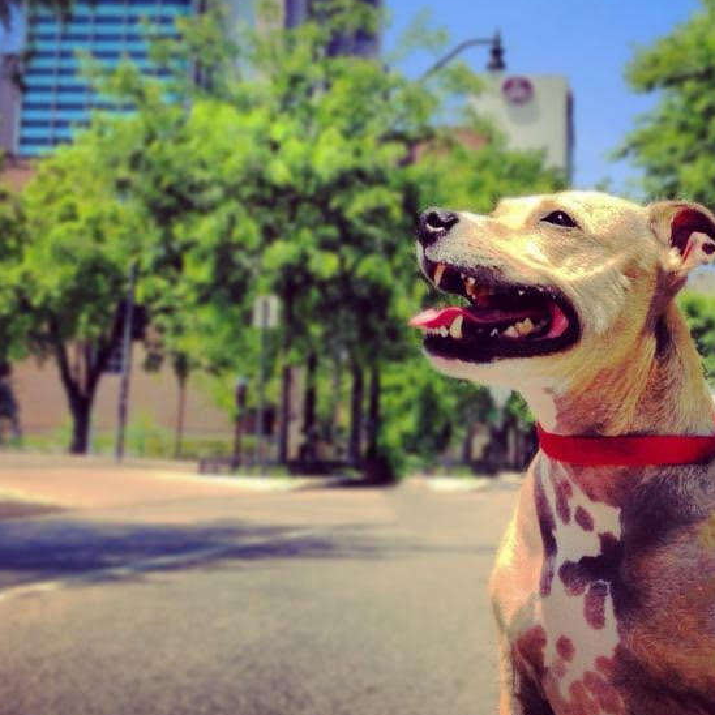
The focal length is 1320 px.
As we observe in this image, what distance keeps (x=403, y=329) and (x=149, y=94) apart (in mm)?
52480

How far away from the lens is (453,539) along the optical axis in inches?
987

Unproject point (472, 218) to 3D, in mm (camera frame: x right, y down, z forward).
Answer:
(66, -80, 752)

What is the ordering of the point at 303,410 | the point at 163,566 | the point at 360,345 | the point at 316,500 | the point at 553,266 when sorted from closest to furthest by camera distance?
the point at 553,266 → the point at 360,345 → the point at 303,410 → the point at 163,566 → the point at 316,500

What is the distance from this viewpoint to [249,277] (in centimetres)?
192

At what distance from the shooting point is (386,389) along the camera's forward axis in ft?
15.2

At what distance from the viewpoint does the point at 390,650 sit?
13706 millimetres

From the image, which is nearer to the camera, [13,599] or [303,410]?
[303,410]

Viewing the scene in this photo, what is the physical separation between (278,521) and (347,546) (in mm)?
5665

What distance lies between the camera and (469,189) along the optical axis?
1.45 meters

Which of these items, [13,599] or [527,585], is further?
[13,599]

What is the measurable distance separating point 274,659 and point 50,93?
19.7ft

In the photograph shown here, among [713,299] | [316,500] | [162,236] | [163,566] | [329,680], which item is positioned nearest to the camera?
[713,299]

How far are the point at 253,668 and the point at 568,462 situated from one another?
508 inches

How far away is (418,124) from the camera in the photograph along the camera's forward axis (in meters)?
1.80

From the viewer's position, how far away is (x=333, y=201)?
74.9 inches

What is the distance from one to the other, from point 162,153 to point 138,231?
3.99 ft

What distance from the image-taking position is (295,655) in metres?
13.8

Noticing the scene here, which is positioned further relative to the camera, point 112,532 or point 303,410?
point 112,532

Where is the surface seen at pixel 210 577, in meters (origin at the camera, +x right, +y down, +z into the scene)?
(-2.08, 3.12, 19.06)

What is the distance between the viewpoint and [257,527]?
27112 mm

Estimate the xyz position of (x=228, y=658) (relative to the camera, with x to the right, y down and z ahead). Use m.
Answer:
(-1.28, 3.01, 13.48)

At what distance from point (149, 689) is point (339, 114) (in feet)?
31.8
